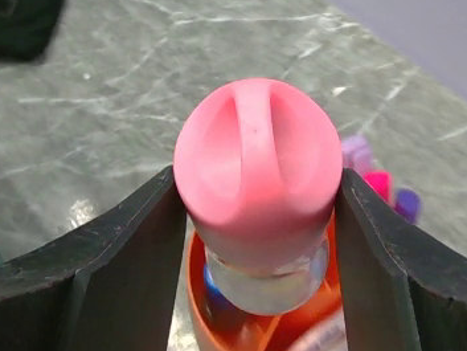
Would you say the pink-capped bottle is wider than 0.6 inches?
Yes

